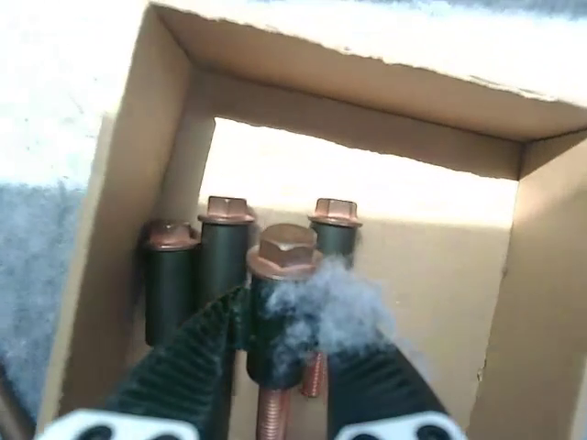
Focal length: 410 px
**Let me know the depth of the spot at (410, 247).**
17.0 cm.

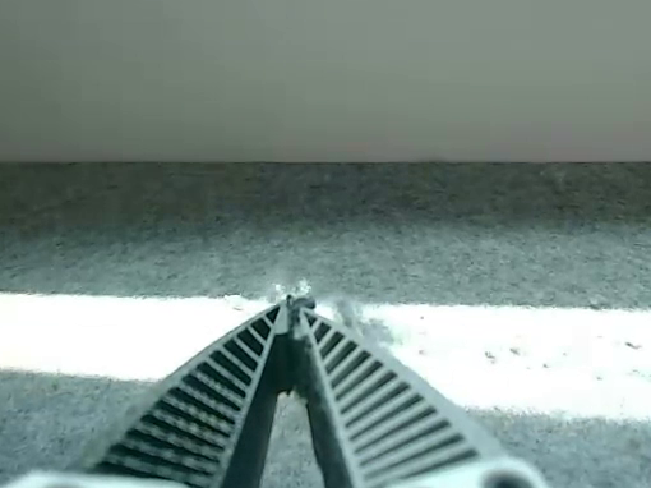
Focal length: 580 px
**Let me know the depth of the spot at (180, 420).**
9.3 cm.

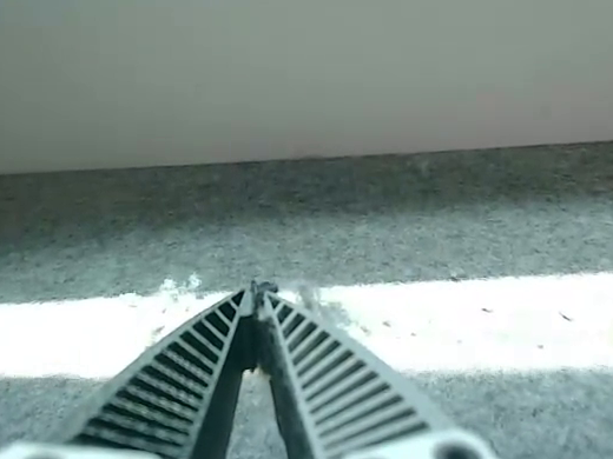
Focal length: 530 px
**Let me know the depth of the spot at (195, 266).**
35.4 cm.

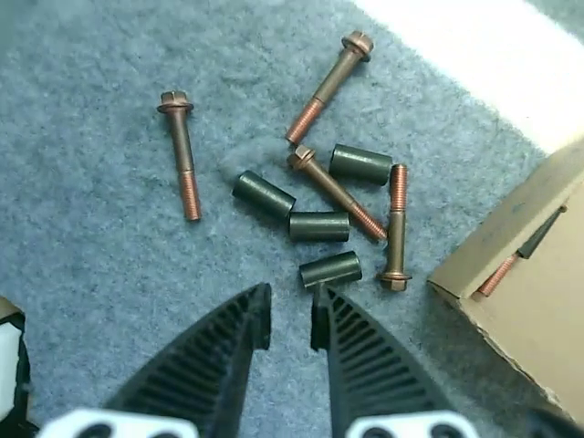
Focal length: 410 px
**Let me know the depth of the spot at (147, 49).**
24.8 cm.

